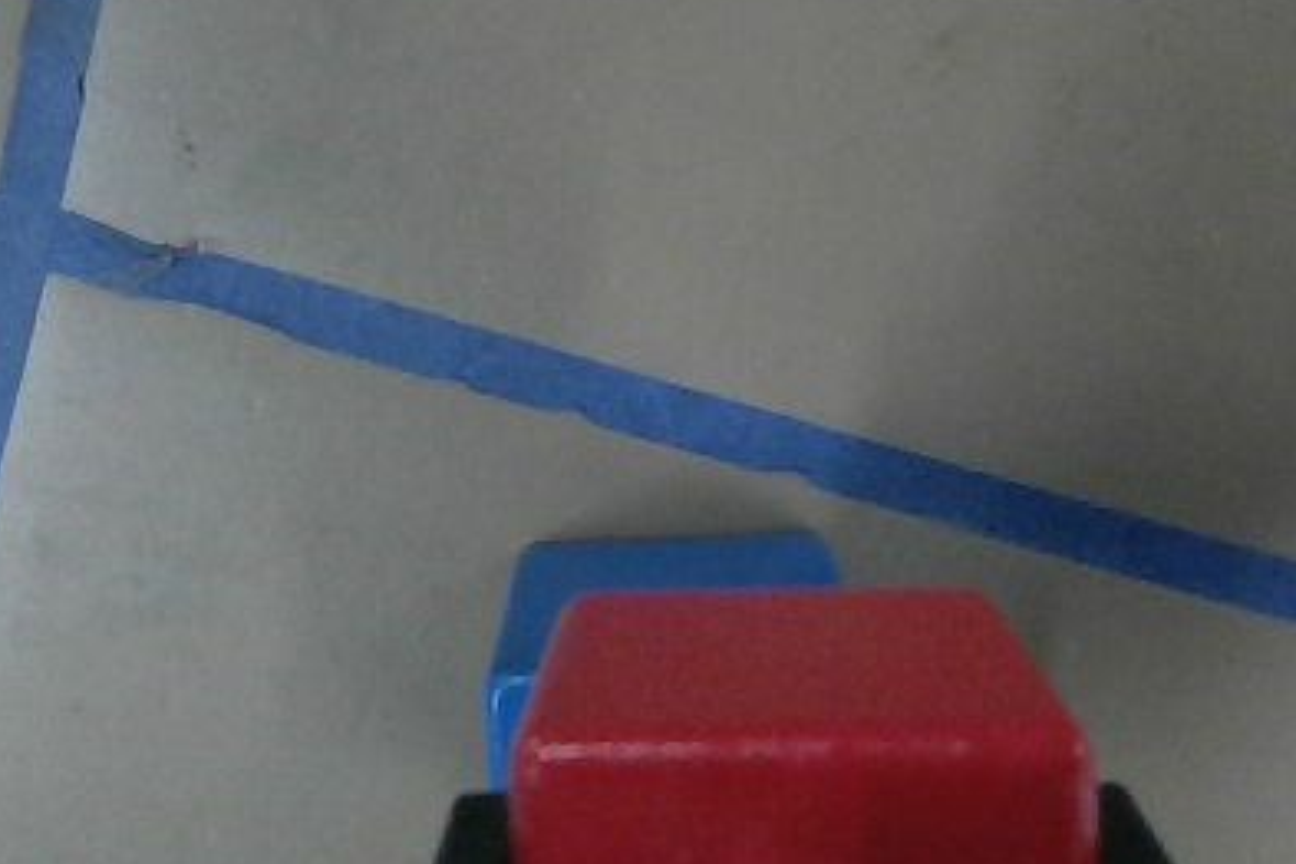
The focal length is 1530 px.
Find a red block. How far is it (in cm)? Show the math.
Position in the image: (809, 812)
Opposite edges: (516, 850), (1096, 850)
Apparent size = 1096 - 516 = 580 px
Actual size ≈ 5.0 cm
Depth = focal length × actual size / apparent size = 1530 × 5.0 / 580 = 13.2 cm
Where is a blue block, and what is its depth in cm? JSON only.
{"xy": [558, 568], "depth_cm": 23.0}
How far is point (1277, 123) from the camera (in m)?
0.230
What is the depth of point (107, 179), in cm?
22.7
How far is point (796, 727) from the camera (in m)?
0.133
